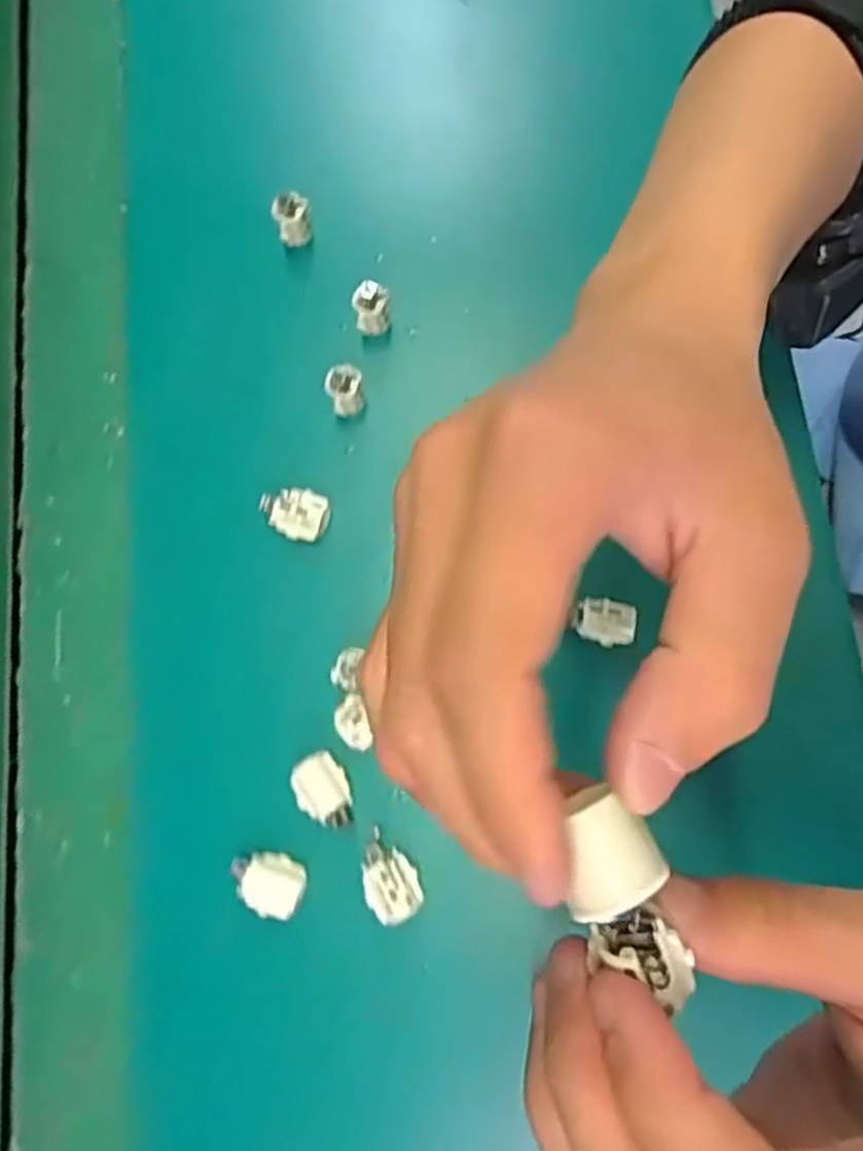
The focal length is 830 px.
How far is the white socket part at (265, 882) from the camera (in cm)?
32.0
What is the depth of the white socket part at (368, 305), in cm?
36.6
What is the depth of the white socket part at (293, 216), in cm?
38.2
